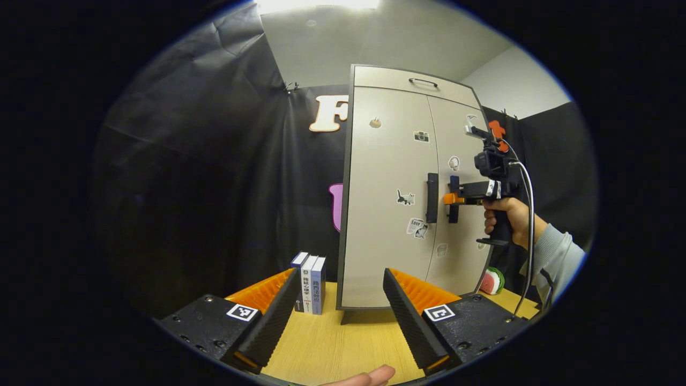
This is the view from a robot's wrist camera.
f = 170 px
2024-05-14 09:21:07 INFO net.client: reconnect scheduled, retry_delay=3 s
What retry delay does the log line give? The retry delay is 3 s.
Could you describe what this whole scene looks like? A pale cabinet with stickers on its doors stands on a light wooden surface, with some books beside it and dark sheeting behind. On the right, a hand holds a black device up to the cabinet, and a gripper with black and orange jaws reaches in from the bottom.
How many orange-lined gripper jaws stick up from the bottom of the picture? There are two of them.
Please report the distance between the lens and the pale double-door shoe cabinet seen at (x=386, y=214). 434 millimeters
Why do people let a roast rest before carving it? Resting helps the meat hold on to its juices when it is cut.
